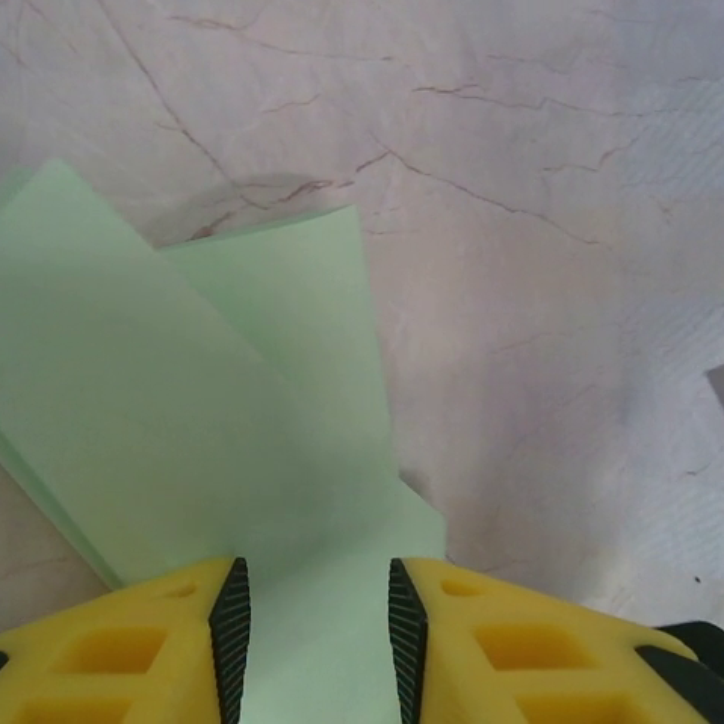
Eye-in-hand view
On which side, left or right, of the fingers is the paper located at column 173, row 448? Left.
